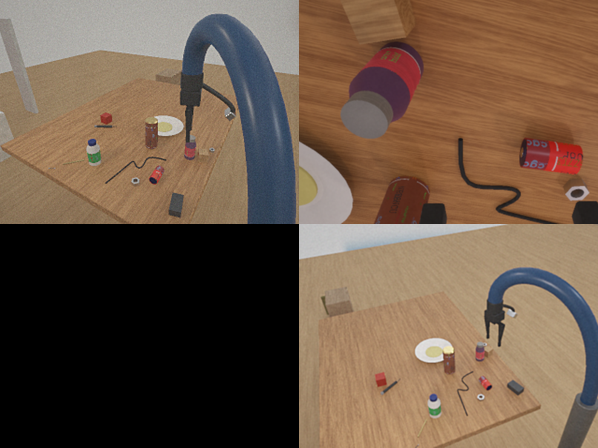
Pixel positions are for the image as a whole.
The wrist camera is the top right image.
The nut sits 249 millimeters from the gripper's fingertips.
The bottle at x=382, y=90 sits 120 millimeters from the gripper's fingertips.
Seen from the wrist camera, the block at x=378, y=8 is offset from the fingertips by 86 millimeters left.
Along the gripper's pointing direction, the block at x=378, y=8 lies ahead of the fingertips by 130 millimeters.
